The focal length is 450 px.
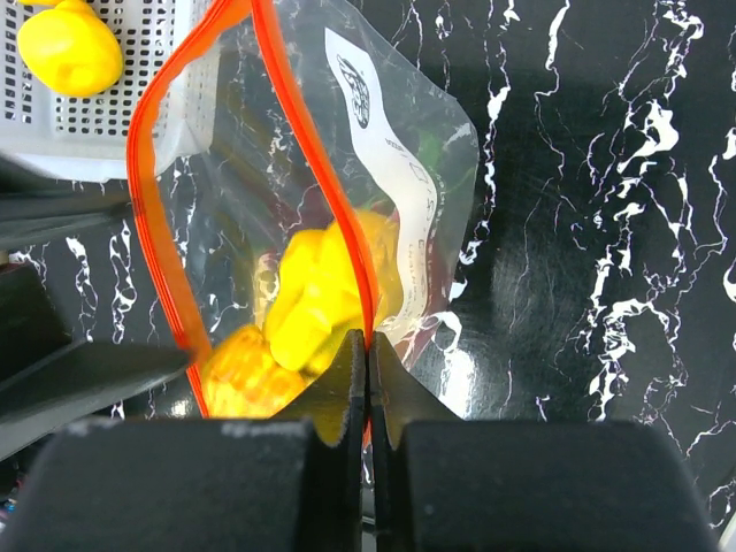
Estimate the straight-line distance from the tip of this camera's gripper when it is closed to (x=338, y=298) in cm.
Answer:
2.4

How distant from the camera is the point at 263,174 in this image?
0.413m

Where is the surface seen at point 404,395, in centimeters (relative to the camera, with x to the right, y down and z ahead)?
(0.6, 2.3, 9.1)

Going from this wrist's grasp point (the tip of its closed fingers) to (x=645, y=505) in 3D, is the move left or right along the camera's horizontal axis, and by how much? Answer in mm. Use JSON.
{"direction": "right", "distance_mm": 20}

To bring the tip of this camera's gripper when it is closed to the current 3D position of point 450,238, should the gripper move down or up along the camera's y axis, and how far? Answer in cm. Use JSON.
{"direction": "up", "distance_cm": 5.5}

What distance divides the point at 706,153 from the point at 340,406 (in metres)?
0.383

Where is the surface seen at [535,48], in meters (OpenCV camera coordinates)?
(0.130, -0.186, 0.357)

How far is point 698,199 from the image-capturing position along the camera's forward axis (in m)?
0.342

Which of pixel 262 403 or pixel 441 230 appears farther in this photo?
pixel 441 230

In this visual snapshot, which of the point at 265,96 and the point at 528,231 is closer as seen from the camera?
the point at 528,231

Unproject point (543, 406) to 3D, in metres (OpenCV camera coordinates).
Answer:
(0.145, 0.106, 0.379)

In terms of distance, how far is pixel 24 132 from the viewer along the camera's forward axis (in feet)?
1.449

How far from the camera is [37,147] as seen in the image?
1.481 feet

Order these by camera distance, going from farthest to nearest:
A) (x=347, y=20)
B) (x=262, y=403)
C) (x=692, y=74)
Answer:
(x=347, y=20) > (x=692, y=74) > (x=262, y=403)

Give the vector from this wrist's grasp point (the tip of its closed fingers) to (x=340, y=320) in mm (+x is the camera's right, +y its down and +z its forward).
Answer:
(-10, -5, 17)

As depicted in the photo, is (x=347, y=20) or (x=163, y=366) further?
(x=347, y=20)

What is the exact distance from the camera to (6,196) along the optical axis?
14.9 cm

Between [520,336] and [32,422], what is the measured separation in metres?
0.330

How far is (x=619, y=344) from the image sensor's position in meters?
0.363

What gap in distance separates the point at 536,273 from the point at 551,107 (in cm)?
13.3

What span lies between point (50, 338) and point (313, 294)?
12.1 cm

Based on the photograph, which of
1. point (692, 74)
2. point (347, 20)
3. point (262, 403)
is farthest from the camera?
point (347, 20)

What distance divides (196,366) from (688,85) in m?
0.392

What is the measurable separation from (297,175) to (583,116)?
24.3 cm

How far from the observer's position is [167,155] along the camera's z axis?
16.71 inches

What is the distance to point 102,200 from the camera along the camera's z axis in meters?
0.144

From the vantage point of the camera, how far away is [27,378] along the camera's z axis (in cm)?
17.3
